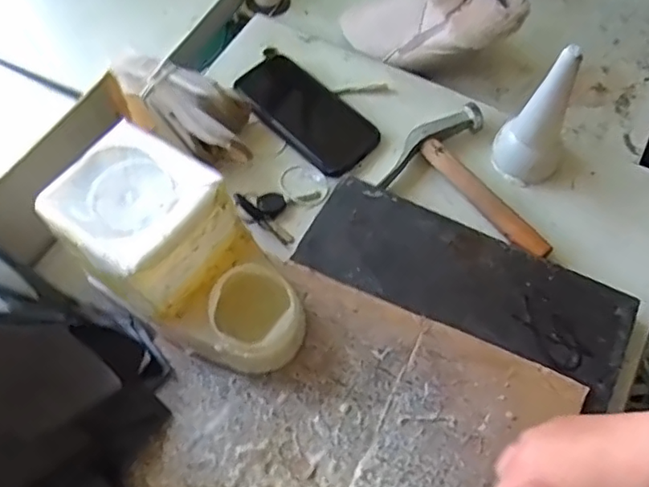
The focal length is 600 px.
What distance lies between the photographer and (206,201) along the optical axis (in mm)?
450

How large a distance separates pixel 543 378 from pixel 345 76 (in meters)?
0.404

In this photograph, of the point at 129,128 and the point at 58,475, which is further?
the point at 129,128

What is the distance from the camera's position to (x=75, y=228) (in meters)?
0.443

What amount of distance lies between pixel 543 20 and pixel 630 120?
6.85 inches

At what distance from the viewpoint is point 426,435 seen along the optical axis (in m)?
0.471

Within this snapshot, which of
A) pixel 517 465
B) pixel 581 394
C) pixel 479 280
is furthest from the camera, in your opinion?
pixel 479 280

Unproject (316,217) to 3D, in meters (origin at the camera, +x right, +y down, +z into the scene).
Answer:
(-0.007, -0.025, 0.579)

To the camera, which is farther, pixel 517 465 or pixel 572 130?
pixel 572 130

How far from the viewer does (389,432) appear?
1.552 ft

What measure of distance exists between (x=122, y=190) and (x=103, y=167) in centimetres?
3.1

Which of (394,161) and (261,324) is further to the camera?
(394,161)

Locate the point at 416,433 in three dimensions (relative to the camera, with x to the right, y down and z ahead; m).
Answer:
(0.072, 0.150, 0.472)

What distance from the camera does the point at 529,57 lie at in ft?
2.266

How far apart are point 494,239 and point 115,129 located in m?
0.348

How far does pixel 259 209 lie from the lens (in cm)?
60.3

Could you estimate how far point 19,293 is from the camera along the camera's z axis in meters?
0.494

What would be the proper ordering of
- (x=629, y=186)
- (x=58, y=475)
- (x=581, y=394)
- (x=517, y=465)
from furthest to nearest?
(x=629, y=186) → (x=581, y=394) → (x=58, y=475) → (x=517, y=465)

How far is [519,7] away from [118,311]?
1.567ft

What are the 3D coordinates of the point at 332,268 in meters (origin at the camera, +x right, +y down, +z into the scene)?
(0.007, 0.023, 0.555)

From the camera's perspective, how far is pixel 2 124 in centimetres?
68.7

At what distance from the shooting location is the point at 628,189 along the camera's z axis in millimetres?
601

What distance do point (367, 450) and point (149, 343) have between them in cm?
20.4
